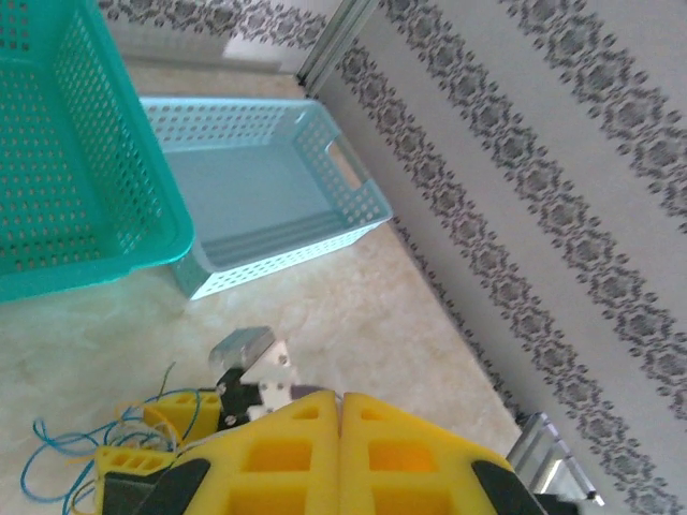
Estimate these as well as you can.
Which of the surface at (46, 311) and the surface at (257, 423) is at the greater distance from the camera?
surface at (46, 311)
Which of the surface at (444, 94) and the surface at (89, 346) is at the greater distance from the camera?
surface at (444, 94)
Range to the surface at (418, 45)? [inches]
26.4
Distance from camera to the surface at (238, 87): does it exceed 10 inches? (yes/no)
Yes
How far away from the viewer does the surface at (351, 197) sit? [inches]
23.9
